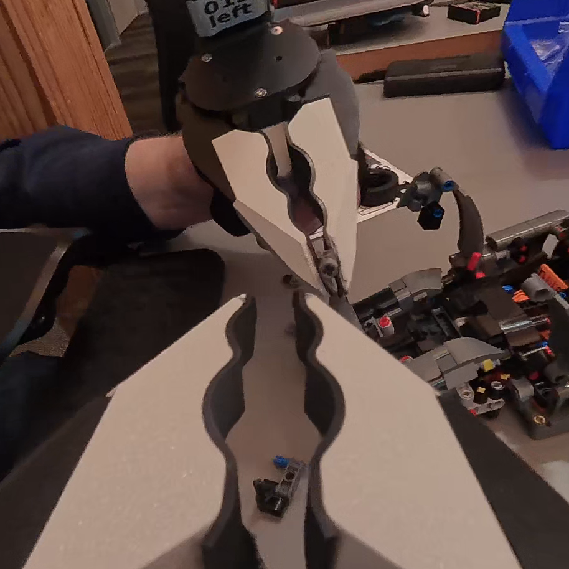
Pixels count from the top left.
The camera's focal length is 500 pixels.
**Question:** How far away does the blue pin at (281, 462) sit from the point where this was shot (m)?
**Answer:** About 0.26 m from the camera.

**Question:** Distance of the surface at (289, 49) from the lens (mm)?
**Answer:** 281 mm or so.

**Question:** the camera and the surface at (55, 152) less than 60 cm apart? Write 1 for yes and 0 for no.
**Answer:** 1

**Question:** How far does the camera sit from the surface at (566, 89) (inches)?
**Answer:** Looks like 17 in.

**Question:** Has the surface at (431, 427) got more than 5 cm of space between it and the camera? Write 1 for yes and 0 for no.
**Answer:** 1

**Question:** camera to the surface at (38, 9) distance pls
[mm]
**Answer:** Approximately 587 mm.

